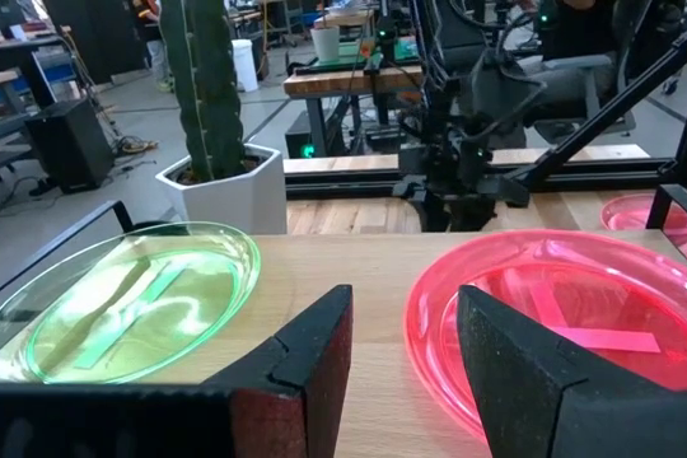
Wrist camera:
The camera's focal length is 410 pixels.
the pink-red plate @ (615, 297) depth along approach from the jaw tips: 10 cm
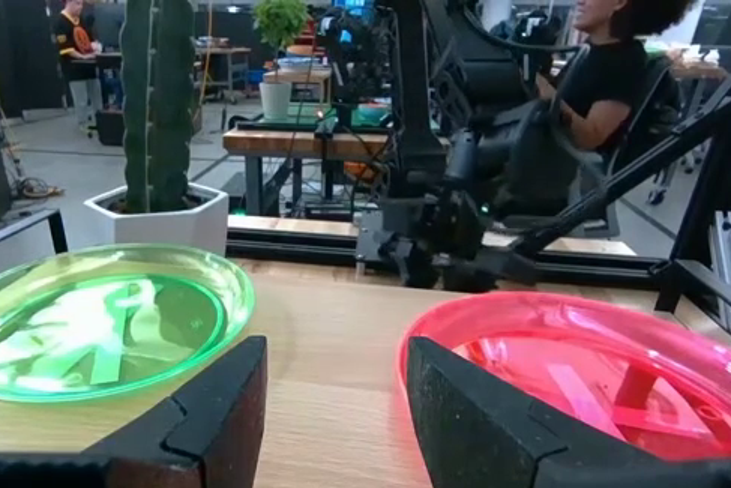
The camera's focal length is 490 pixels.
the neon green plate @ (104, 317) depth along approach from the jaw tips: 16 cm
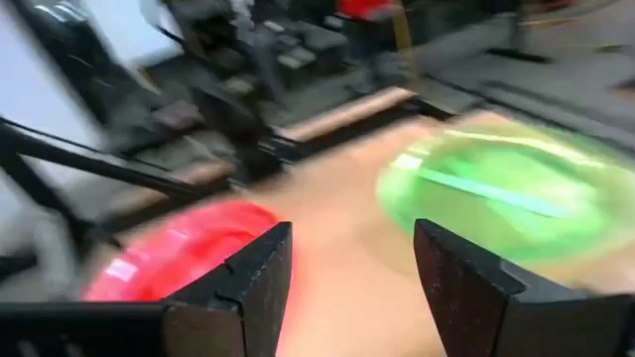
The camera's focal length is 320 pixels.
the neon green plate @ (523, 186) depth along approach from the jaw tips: 12 cm
